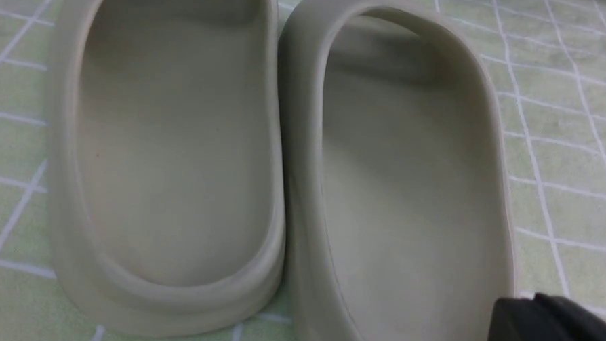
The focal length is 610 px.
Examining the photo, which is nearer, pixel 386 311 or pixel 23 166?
pixel 386 311

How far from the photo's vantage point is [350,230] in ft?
0.817

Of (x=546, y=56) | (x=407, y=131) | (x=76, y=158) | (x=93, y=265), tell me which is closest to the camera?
(x=93, y=265)

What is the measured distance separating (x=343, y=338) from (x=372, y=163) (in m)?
0.102

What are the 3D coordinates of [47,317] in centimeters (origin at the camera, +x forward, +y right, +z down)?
(21.5, -9.1, 5.2)

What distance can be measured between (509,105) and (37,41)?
27.4 centimetres

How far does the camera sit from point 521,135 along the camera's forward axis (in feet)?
1.180

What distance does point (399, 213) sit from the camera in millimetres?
264

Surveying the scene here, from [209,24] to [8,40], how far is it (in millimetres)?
104

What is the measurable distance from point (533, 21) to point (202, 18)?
272 millimetres

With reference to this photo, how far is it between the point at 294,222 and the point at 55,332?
0.309 ft

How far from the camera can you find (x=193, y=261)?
22.1cm

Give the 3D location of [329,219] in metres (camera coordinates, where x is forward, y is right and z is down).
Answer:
(0.246, 0.011, 0.020)

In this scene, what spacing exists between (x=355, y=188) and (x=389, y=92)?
7.9 cm

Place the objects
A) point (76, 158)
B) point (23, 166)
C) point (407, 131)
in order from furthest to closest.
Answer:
point (407, 131) → point (23, 166) → point (76, 158)

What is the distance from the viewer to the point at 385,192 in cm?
27.1

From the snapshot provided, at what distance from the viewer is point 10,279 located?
222 mm

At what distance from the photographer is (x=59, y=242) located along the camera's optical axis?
0.729 ft

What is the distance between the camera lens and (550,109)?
389mm

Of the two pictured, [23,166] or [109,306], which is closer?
[109,306]

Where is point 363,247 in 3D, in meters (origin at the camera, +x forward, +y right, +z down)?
(0.245, 0.024, 0.031)

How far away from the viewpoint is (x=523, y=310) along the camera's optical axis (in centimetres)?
10.8

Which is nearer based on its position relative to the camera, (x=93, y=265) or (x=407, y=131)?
(x=93, y=265)
